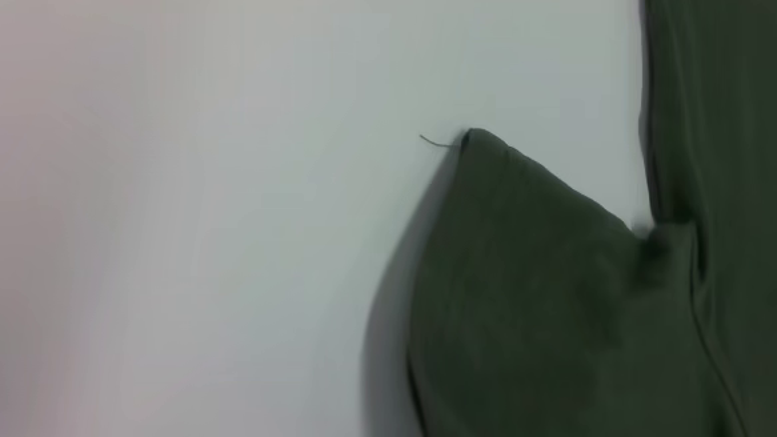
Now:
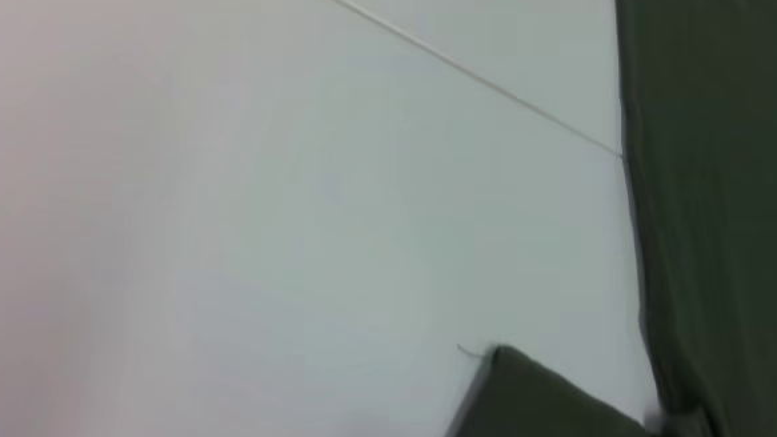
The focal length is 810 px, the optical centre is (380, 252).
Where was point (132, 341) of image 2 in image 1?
[20, 36]
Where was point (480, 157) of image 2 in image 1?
out of view
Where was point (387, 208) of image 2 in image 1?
out of view
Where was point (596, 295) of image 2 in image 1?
[592, 93]
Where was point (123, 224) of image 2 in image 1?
out of view
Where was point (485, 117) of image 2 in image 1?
out of view
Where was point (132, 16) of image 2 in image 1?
out of view
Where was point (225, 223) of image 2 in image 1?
out of view
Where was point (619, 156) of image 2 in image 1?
out of view
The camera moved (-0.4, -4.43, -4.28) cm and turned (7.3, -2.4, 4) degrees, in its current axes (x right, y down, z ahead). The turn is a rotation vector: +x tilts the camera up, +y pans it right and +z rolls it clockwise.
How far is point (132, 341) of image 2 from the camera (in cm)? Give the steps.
Match in image 1: (20, 36)
Lens distortion: small
With the camera's turn undone = (20, 36) rotated by (-7.3, 2.4, -4) degrees = (58, 169)
Disparity in y = 169 - 341 = -172 px
Pixels from centre = 169 - 252 = -83 px
Depth = (focal length × move down - pixels from centre × move ahead) / disparity = (810 × (-4.43) - (-83) × (-4.28)) / (-172) = (-3588.3 - 355.24) / (-172) = -3943.54 / (-172) = 22.9 cm
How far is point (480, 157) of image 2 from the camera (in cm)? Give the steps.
Match in image 1: out of view, so can't triangulate
Depth by eye ≈ 35.2 cm
